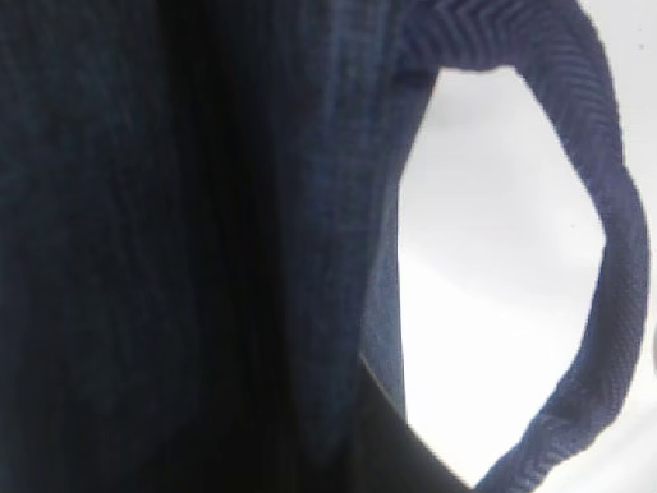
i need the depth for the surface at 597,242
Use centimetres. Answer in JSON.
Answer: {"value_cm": 28.4}
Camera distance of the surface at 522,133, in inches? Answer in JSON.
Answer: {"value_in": 10.4}
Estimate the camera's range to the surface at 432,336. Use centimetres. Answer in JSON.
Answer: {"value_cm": 29.9}
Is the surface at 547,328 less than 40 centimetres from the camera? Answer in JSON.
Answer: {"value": true}
